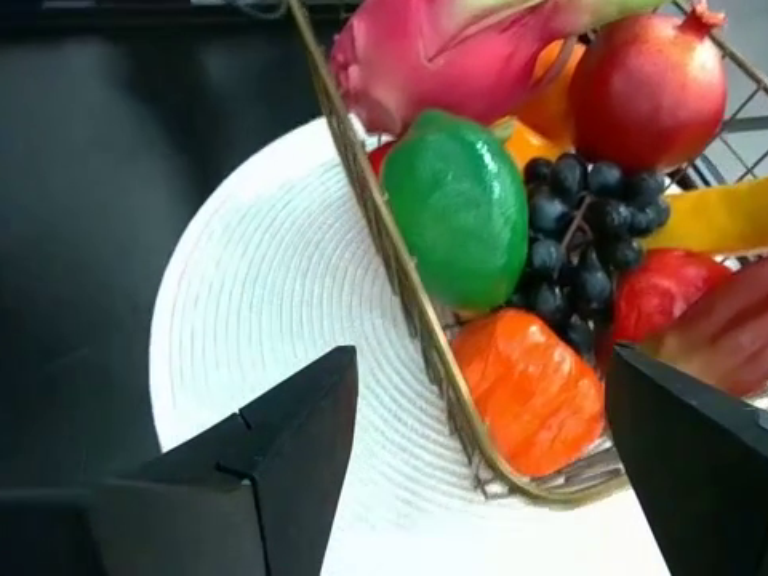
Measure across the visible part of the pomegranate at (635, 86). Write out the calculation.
Physical span: about 7.2 cm
Edge pixels: (571, 88), (725, 84)
Span in the image = sqrt((725 - 571)^2 + (88 - 84)^2) = 154 px
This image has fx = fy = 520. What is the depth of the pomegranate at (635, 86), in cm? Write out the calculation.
Distance from the camera = focal length * physical span / span in the image = 520 * 7.2 / 154 = 24.3 cm
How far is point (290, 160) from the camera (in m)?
0.340
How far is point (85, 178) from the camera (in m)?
0.311
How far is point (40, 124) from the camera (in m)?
0.326
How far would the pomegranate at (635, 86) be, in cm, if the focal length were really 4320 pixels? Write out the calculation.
Distance from the camera = focal length * physical span / span in the image = 4320 * 7.2 / 154 = 202.0 cm
